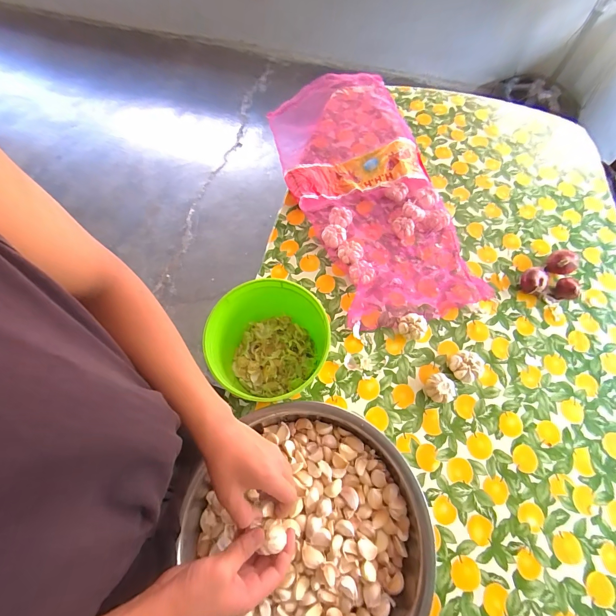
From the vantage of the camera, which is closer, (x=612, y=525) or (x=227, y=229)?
(x=612, y=525)

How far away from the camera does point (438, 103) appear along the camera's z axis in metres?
1.036

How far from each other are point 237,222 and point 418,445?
1375 millimetres

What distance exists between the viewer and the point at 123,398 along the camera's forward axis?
0.853 ft

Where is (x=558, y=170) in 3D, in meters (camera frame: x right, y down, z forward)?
(0.711, -0.391, 0.923)

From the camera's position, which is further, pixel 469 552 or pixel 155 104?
pixel 155 104

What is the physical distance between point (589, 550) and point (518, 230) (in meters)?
0.678

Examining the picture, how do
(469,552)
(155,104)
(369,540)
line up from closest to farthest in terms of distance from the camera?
(369,540)
(469,552)
(155,104)

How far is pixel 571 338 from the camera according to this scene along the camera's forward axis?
72.1 cm

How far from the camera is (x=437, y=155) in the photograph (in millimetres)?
947

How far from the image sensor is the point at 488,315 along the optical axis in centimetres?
73.6

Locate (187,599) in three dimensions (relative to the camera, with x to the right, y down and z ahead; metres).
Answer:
(-0.124, 0.298, 0.333)

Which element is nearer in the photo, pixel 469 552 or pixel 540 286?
pixel 469 552

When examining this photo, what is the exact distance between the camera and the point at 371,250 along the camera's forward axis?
0.798 meters

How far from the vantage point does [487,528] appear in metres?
0.577

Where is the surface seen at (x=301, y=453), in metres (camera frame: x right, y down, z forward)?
(-0.012, 0.244, 0.544)

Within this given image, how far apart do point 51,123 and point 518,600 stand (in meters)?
2.781

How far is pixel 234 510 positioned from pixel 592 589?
24.53 inches

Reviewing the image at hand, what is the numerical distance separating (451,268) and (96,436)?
2.504 feet

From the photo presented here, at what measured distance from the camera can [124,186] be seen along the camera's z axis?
1.814m

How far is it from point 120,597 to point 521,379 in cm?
74.9

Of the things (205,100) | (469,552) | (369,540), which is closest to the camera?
(369,540)

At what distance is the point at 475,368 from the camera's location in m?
0.661
